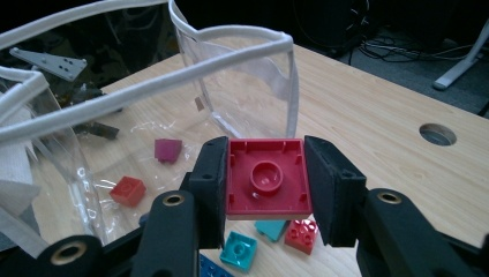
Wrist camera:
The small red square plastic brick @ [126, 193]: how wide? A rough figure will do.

approximately 0.04 m

